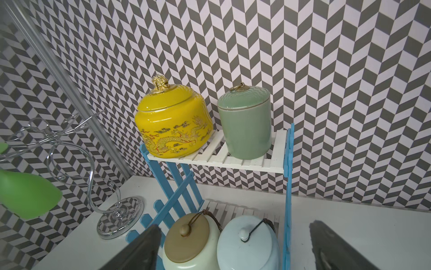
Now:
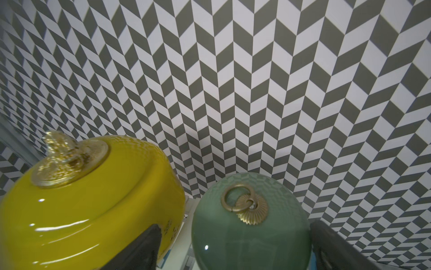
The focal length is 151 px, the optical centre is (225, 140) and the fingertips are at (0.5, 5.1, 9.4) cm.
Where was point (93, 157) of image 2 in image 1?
[171, 86]
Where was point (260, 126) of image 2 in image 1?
[258, 66]
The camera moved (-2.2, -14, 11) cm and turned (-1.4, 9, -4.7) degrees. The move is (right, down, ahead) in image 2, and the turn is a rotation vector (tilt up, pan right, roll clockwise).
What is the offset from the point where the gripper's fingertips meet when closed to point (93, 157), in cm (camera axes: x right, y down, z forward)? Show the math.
In image 1: (171, 86)
Lens distortion: small, but non-square pixels can throw off triangulation
Depth ~ 12.4 cm
Right of the camera = (x - centre x) * depth / focal length = (93 - 225) * 12.4 / 151 = -10.8 cm
Down from the camera = (y - centre y) * depth / focal length = (157 - 140) * 12.4 / 151 = 1.4 cm
Offset = (right, down, depth) - fingertips = (-10.8, 1.4, 12.4) - (0.5, 5.1, 9.4) = (-11.3, -3.7, 3.0) cm
Would closing now pinch that exact spot? no
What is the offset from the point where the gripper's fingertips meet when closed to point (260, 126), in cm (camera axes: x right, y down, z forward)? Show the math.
In image 1: (258, 66)
Lens distortion: small, but non-square pixels can throw off triangulation
Depth ~ 24.0 cm
Right of the camera = (x - centre x) * depth / focal length = (260 - 225) * 24.0 / 151 = 5.6 cm
Down from the camera = (y - centre y) * depth / focal length = (126 - 140) * 24.0 / 151 = -2.2 cm
Offset = (right, down, depth) - fingertips = (5.6, -2.2, 24.0) - (0.5, 5.1, 9.4) = (5.1, -7.3, 14.6) cm
Would closing now pinch that exact spot? no
